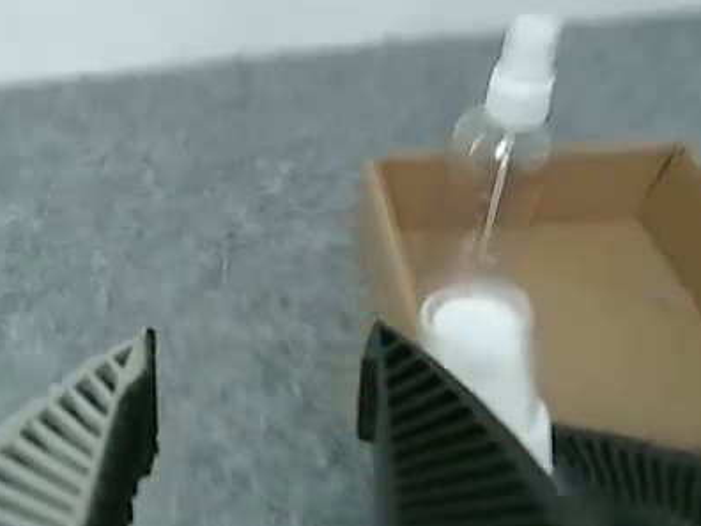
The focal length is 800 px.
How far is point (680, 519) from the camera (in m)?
0.152
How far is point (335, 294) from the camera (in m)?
0.388
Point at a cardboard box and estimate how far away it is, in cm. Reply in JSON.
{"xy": [673, 332], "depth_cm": 37.0}
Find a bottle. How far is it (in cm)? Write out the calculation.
Position in the image: (500, 142)
Edges: (452, 140), (549, 147)
Size in pixels = √((549 − 452)² + (147 − 140)²) = 97 px
Actual size ≈ 3.8 cm
Depth = focal length × actual size ÷ size in pixels = 800 × 3.8 ÷ 97 = 31.3 cm
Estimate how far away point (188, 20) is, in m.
0.507
